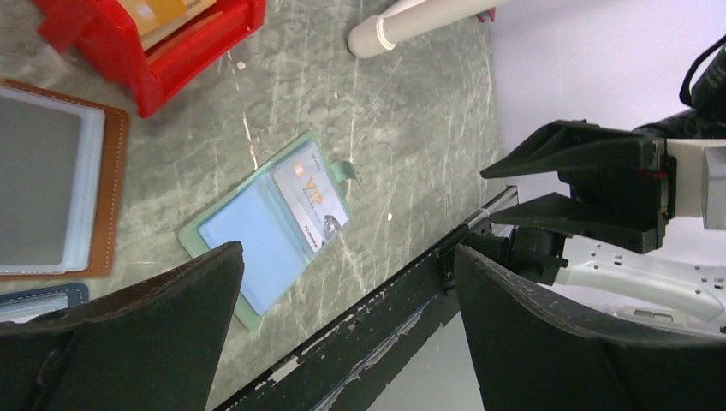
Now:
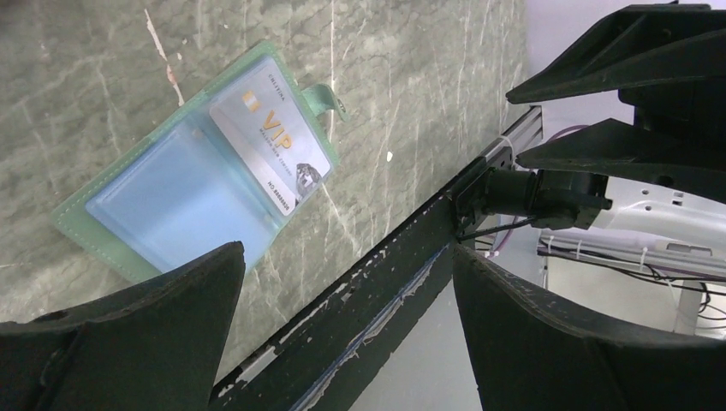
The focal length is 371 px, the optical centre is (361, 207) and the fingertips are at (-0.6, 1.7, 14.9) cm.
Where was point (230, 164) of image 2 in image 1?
[282, 211]
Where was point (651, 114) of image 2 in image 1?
[582, 191]
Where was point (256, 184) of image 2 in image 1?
[297, 227]
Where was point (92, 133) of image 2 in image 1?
[205, 184]
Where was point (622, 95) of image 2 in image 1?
[560, 176]
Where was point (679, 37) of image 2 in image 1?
[584, 141]
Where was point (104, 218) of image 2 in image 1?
[206, 238]
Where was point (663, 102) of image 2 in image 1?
[586, 182]
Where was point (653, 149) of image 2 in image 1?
[581, 213]
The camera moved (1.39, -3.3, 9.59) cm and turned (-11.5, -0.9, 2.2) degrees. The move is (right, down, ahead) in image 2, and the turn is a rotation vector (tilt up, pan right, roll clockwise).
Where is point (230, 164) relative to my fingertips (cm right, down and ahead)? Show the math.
Match in image 1: (282, 211)
Lens distortion: small
Without the rotation = (282, 211) rotated by (11.5, 0.9, -2.2) degrees = (286, 139)
Parallax in x = 286 − 230 = 56 px
Pixels from centre = 286 − 361 = -75 px
Depth = (focal length × move right − pixels from centre × move ahead) ÷ parallax = (371 × 1.39 − (-75) × 9.59) ÷ 56 = (515.69 − (-719.25)) ÷ 56 = 1234.94 ÷ 56 = 22.1 cm
Right of the camera = (x − centre x) × depth ÷ focal length = (230 − 361) × 22.1 ÷ 371 = -7.8 cm
Down from the camera = (y − centre y) × depth ÷ focal length = (164 − 207) × 22.1 ÷ 371 = -2.6 cm
Offset = (right, down, depth) − fingertips = (-7.8, -2.6, 22.1) − (-0.6, 1.7, 14.9) = (-7.2, -4.3, 7.2) cm
If I closed now, would that point be between the fingertips? no
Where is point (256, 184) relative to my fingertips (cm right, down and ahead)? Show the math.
Match in image 1: (297, 227)
Lens distortion: small
Without the rotation = (297, 227) rotated by (11.5, 0.9, -2.2) degrees = (302, 155)
Parallax in x = 302 − 256 = 46 px
Pixels from centre = 302 − 361 = -59 px
Depth = (focal length × move right − pixels from centre × move ahead) ÷ parallax = (371 × 1.39 − (-59) × 9.59) ÷ 46 = (515.69 − (-565.81)) ÷ 46 = 1081.5 ÷ 46 = 23.5 cm
Right of the camera = (x − centre x) × depth ÷ focal length = (256 − 361) × 23.5 ÷ 371 = -6.7 cm
Down from the camera = (y − centre y) × depth ÷ focal length = (184 − 207) × 23.5 ÷ 371 = -1.5 cm
Offset = (right, down, depth) − fingertips = (-6.7, -1.5, 23.5) − (-0.6, 1.7, 14.9) = (-6.1, -3.2, 8.6) cm
If I closed now, would that point be between the fingertips? no
